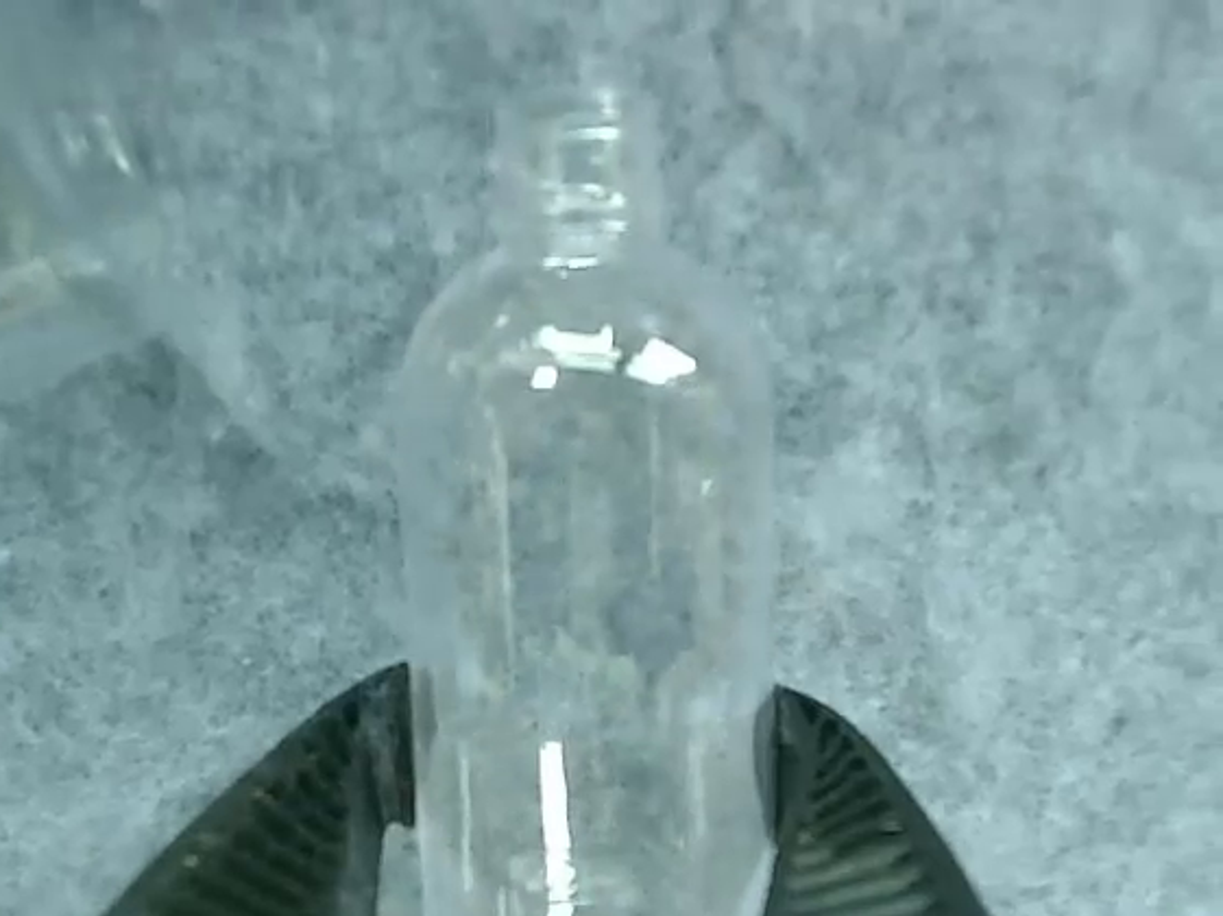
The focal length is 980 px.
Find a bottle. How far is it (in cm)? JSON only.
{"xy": [585, 419], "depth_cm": 11.7}
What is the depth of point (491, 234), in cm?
12.3
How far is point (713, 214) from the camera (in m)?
0.124
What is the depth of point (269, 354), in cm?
12.5
